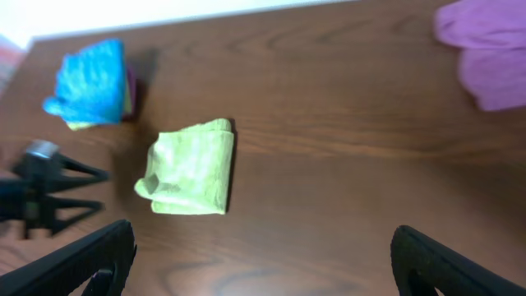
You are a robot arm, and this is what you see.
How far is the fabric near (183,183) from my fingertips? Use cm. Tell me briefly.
roughly 38.3 cm
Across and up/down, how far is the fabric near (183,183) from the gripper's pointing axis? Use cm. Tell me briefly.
Go 13.3 cm left and 17.4 cm down.
